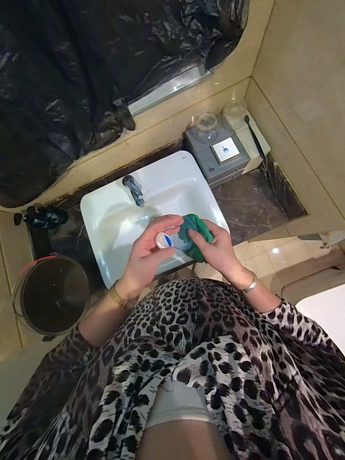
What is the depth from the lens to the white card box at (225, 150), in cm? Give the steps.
Edge pixels: (215, 154), (235, 145)
Real span across the line of sight ≈ 8.5 cm
Span in pixels = √((235 - 215)² + (154 - 145)²) = 22 px
Focal length ≈ 160 px
Depth = focal length · real span / span in pixels = 160 · 8.5 / 22 = 61.8 cm
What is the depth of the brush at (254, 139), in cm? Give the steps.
Edge pixels: (245, 115), (263, 159)
Real span across the line of sight ≈ 18.3 cm
Span in pixels = √((263 - 245)² + (159 - 115)²) = 48 px
Depth = focal length · real span / span in pixels = 160 · 18.3 / 48 = 61.0 cm
